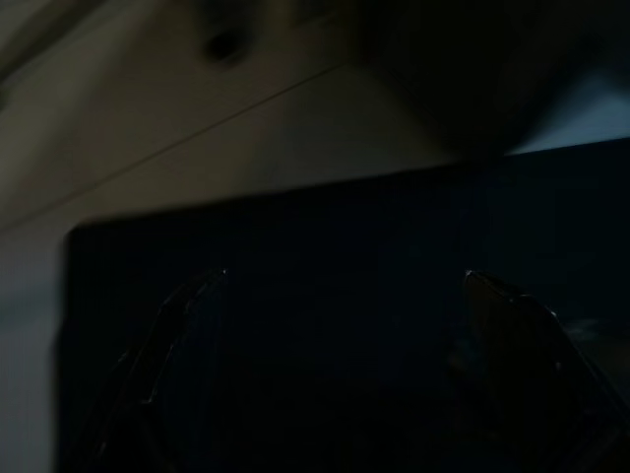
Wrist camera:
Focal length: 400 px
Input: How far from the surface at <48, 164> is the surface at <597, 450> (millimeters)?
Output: 1042 mm.
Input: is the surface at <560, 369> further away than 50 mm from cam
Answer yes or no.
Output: Yes.
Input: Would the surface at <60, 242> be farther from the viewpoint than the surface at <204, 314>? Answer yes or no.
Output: Yes.
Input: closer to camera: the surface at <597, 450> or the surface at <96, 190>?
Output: The surface at <597, 450>.
